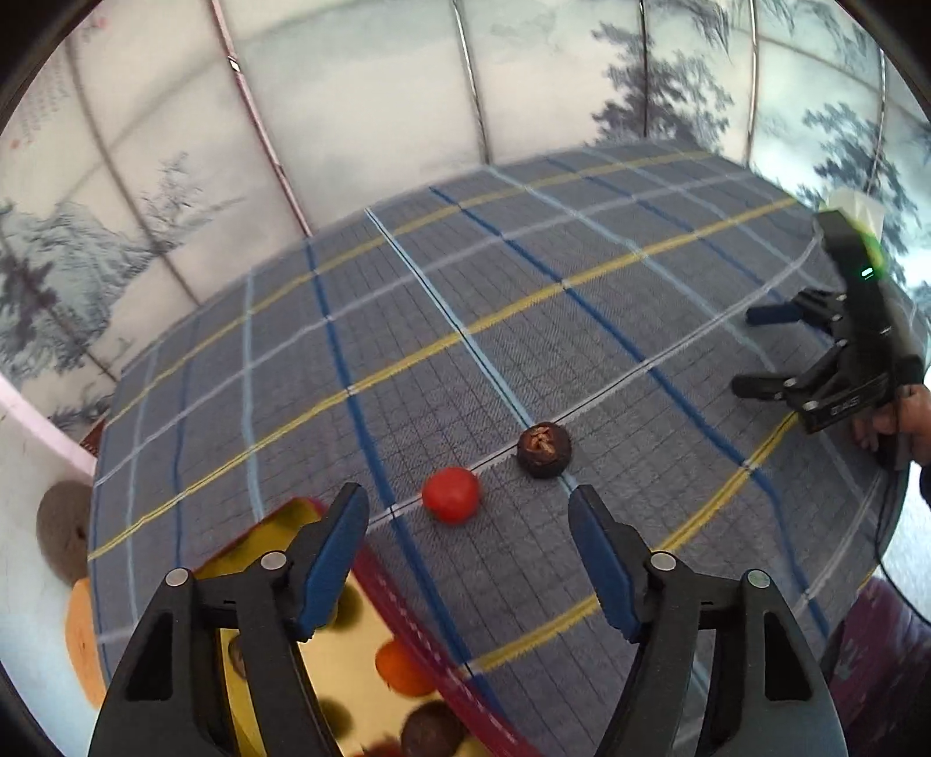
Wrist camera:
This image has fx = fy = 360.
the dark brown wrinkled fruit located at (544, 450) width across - 1.3 inches
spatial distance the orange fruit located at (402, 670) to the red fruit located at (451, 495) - 3.9 inches
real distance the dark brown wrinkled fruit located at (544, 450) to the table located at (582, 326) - 5.0 inches
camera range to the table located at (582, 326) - 11.0 inches
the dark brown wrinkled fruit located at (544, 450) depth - 8.0 inches
